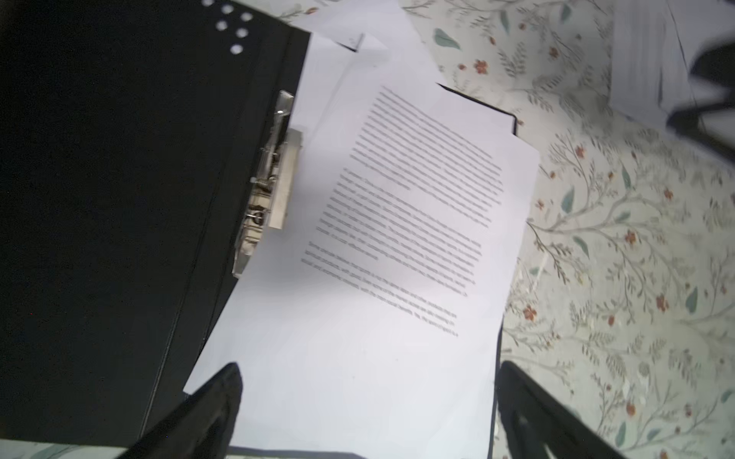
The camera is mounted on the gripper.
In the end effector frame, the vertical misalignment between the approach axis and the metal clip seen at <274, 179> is 3.2 cm up.
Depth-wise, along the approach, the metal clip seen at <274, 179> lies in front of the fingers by 13.1 cm.
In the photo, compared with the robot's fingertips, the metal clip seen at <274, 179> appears higher.
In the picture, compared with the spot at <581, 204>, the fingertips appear lower.
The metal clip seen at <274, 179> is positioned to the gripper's left.
